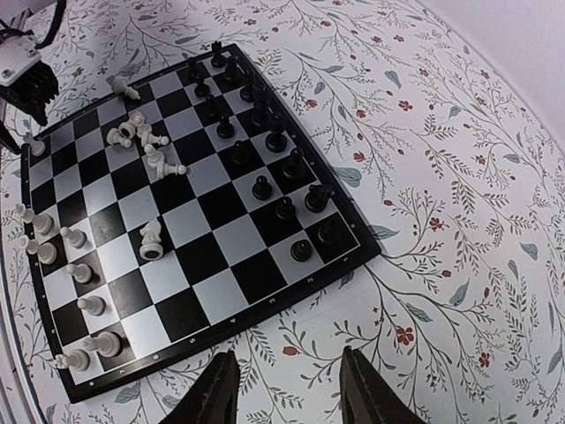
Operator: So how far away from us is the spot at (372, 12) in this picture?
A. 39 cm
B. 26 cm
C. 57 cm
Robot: A
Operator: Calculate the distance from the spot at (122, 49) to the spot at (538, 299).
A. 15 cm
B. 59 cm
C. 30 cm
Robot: B
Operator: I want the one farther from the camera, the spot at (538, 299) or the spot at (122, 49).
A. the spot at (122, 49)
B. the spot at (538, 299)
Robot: A
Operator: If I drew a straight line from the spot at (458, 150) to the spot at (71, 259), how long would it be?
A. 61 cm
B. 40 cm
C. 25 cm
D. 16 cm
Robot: B
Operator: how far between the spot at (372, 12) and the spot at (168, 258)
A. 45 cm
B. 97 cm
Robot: A
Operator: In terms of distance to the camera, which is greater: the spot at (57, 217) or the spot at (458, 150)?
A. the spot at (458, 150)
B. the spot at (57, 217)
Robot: A
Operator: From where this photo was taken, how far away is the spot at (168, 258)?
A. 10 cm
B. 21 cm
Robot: B
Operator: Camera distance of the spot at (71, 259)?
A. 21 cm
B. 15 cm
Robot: A
